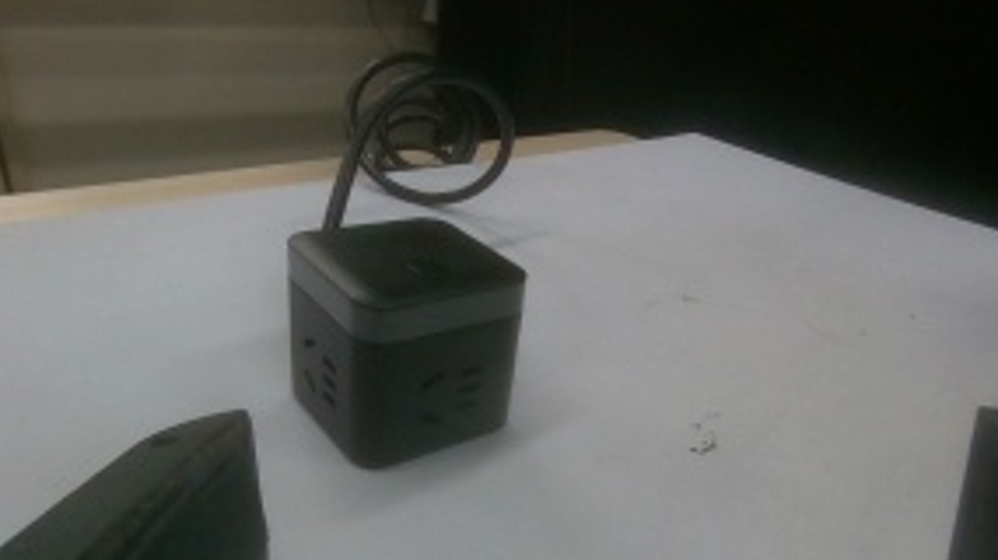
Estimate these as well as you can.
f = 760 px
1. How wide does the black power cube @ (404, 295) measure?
Roughly 7.2cm
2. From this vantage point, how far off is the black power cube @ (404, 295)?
Roughly 21.3cm
